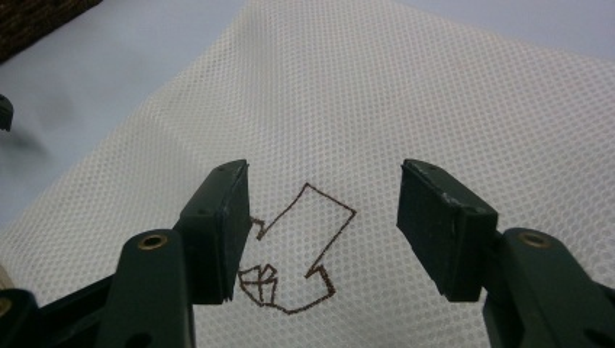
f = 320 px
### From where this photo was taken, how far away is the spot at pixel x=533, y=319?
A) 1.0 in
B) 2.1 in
B

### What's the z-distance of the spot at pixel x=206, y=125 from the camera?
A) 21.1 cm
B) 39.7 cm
A

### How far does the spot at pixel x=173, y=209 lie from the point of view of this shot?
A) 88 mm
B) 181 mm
B

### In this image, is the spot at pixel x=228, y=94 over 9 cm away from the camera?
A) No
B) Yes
B

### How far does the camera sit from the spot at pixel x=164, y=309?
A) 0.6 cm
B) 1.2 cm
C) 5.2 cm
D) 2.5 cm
C

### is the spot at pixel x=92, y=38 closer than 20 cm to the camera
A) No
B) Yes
A

